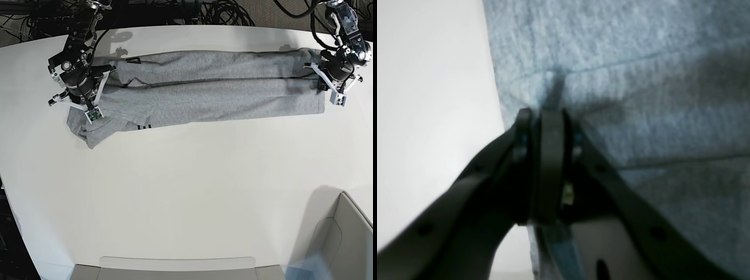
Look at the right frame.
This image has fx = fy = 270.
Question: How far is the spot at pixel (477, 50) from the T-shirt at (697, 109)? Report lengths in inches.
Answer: 4 in

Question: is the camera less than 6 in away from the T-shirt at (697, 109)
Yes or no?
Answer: Yes

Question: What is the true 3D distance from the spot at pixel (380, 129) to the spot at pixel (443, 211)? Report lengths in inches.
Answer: 5 in

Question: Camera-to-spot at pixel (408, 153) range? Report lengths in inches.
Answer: 6 in

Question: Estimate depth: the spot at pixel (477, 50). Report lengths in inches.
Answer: 6 in

